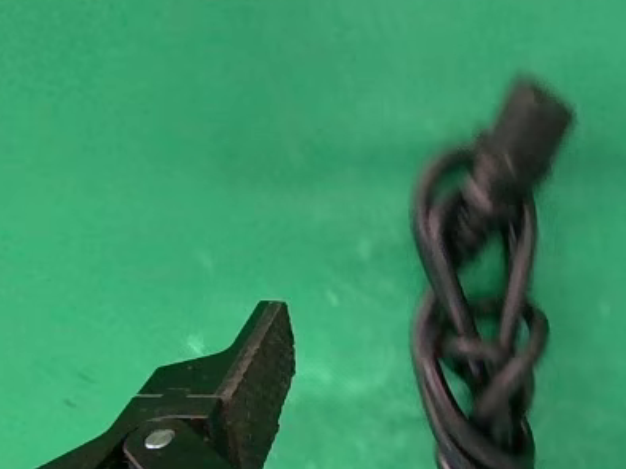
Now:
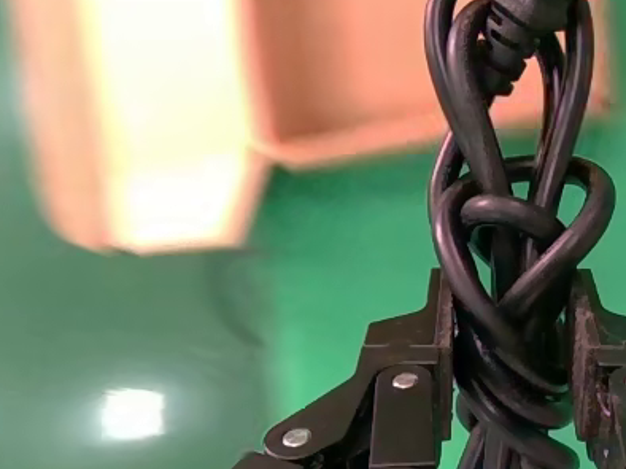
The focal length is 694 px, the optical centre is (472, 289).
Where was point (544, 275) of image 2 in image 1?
moved
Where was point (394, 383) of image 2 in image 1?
on the gripper
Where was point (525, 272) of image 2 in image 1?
moved
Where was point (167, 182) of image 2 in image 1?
out of view
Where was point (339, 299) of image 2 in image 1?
out of view
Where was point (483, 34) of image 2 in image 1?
moved
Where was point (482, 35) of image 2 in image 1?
moved
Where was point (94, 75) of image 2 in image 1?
out of view
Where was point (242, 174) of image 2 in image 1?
out of view
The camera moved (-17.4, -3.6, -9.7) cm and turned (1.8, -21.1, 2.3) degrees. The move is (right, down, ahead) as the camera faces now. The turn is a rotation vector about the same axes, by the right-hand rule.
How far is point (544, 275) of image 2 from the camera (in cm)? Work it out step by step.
Same point in image 1: it moved, so can't triangulate
Estimated depth ≈ 14.8 cm
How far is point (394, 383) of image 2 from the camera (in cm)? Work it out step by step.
Same point in image 1: it moves with the camera, so can't triangulate
Estimated depth ≈ 12.1 cm
